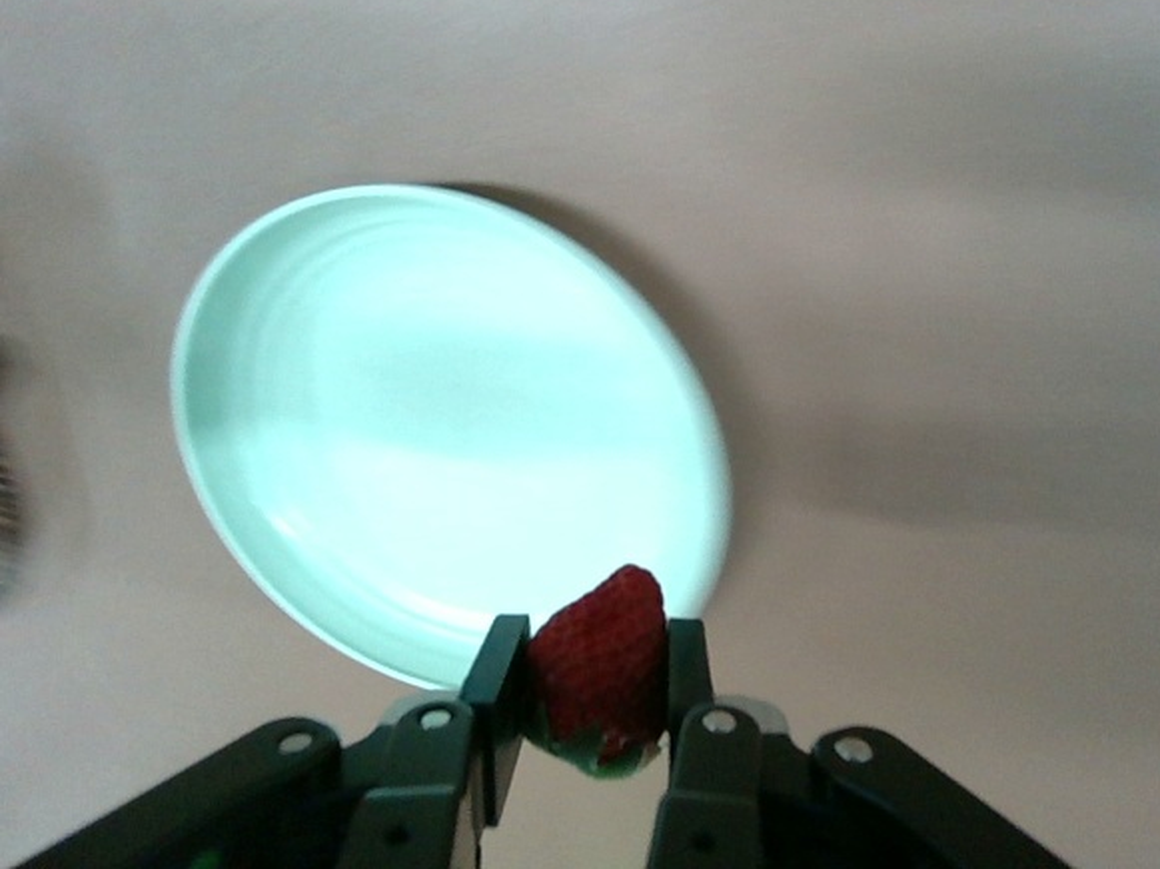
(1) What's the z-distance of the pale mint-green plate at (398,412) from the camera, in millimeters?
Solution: 281 millimeters
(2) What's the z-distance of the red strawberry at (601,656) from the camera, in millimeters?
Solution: 140 millimeters
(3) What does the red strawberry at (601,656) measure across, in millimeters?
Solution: 25 millimeters
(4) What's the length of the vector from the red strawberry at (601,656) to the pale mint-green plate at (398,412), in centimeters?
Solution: 16.9 centimeters
